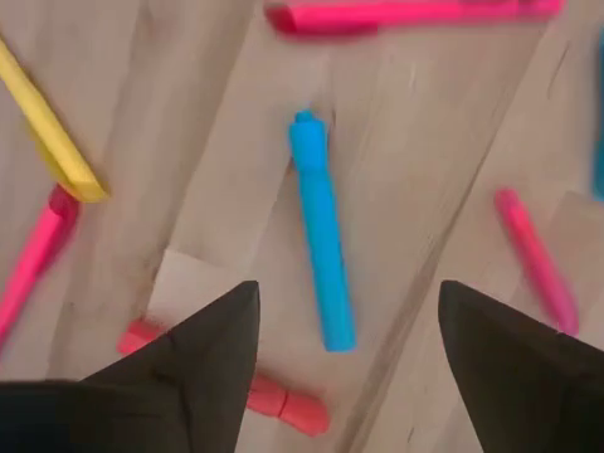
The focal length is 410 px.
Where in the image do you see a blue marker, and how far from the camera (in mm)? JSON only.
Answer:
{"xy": [324, 239], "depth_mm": 202}

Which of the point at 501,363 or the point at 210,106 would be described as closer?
the point at 501,363

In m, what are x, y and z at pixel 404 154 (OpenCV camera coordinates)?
(0.052, -0.037, 0.206)

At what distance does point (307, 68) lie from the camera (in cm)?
19.9

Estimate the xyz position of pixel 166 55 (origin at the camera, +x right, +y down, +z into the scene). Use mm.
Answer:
(-66, -83, 200)

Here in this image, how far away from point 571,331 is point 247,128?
20.7 cm

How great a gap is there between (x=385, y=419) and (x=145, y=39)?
243 millimetres

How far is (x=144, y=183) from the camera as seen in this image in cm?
21.4

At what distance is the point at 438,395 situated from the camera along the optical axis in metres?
0.23

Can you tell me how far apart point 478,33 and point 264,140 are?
0.380ft

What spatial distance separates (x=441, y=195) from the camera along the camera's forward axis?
20.9cm

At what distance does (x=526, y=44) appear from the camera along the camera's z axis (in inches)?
7.59

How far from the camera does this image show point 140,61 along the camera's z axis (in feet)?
0.66

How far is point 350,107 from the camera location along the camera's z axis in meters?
0.20

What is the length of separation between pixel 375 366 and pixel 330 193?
0.10 meters

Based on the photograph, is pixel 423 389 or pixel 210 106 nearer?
pixel 210 106

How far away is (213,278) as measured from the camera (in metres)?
0.22

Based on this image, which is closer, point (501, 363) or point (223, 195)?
point (501, 363)
